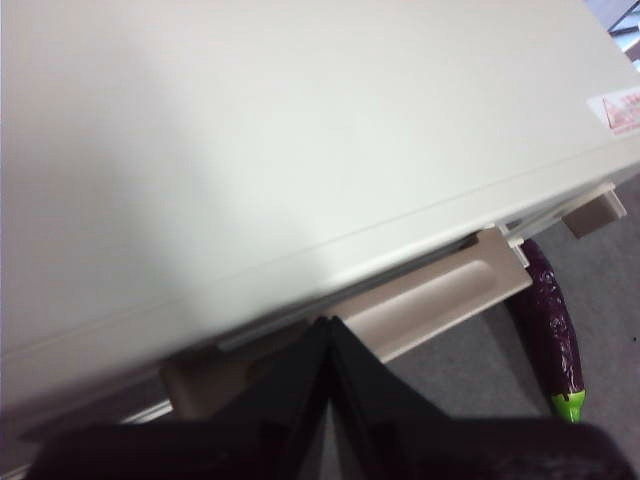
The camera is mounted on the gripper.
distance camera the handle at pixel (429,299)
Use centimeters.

15.4cm

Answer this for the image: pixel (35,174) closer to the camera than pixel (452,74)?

yes

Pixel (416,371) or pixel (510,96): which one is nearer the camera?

pixel (510,96)

